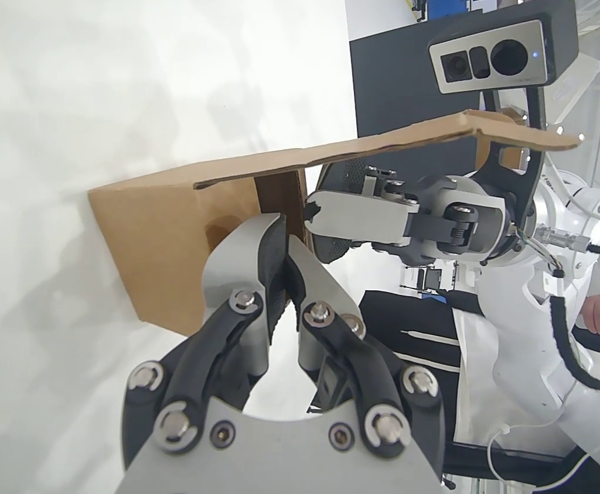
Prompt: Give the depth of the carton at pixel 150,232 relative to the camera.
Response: About 120 mm.

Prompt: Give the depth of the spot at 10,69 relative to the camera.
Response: About 96 mm.

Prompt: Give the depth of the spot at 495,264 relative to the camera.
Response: About 221 mm.

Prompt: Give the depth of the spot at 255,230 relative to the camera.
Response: About 109 mm.

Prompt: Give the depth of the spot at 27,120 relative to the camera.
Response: About 103 mm.

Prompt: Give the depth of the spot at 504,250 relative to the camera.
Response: About 201 mm.

